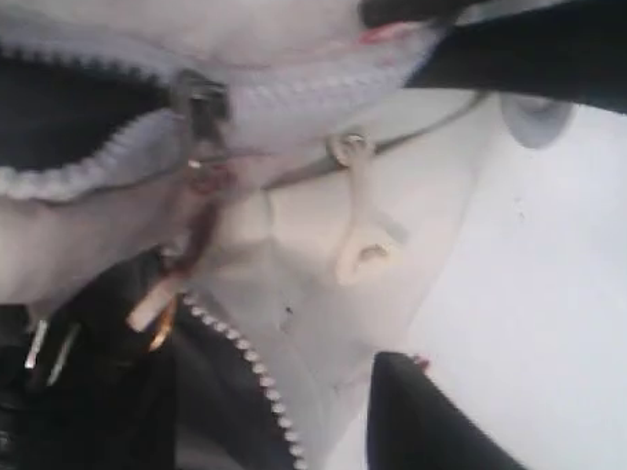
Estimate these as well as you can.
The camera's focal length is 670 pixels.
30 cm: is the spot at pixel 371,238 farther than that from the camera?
no
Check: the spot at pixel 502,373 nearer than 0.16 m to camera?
no
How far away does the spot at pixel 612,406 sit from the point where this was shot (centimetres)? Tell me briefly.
The camera sees the spot at pixel 612,406 at a depth of 31.5 cm.
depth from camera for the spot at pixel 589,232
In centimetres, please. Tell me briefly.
Along the camera's viewing axis, the spot at pixel 589,232 is 32.2 cm out.
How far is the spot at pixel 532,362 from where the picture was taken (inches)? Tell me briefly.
The range from the camera to the spot at pixel 532,362 is 11.4 in.
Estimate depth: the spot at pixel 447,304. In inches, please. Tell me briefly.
The spot at pixel 447,304 has a depth from the camera of 10.6 in.
